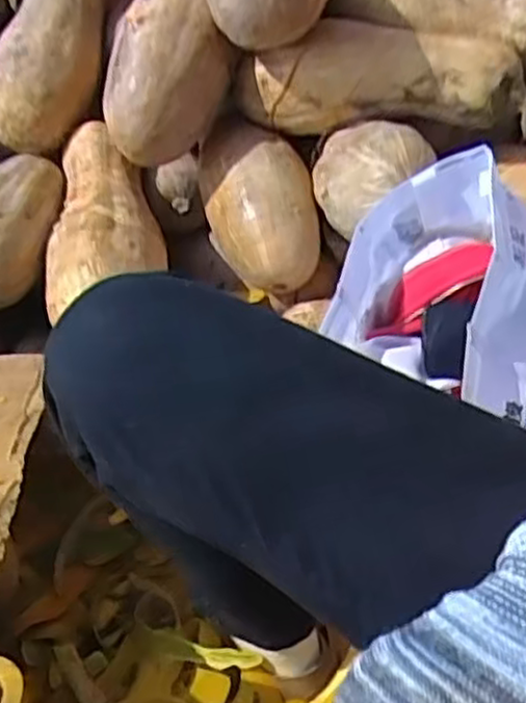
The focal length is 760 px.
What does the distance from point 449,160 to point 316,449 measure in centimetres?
44.2

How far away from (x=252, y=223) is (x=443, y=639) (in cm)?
75.1

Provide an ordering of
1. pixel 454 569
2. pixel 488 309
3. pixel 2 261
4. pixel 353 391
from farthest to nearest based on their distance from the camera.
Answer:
pixel 2 261, pixel 488 309, pixel 353 391, pixel 454 569

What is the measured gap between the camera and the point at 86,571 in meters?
0.893

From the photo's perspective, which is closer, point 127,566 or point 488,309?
point 488,309

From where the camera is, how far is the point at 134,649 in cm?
76.3

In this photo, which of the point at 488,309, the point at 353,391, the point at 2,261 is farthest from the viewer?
the point at 2,261

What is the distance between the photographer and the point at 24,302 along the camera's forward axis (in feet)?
3.142

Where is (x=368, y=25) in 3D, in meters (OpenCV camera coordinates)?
(0.118, -0.361, 0.906)

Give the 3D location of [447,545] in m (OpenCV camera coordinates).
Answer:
(0.094, 0.099, 0.378)

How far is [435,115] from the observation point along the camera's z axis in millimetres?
910

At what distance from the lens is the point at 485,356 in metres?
0.670

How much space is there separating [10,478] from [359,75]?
583mm

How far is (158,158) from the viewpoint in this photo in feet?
3.078

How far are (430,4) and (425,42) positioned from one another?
51mm

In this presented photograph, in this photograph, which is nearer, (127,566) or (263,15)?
(263,15)

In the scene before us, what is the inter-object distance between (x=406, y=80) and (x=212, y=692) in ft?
2.251

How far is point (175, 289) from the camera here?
0.461m

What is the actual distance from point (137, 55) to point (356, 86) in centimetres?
24.2

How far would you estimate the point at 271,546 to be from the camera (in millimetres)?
410

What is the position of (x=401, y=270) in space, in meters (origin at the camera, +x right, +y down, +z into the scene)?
(0.144, -0.081, 0.807)

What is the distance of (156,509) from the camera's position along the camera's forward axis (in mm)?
456

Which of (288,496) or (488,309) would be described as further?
(488,309)
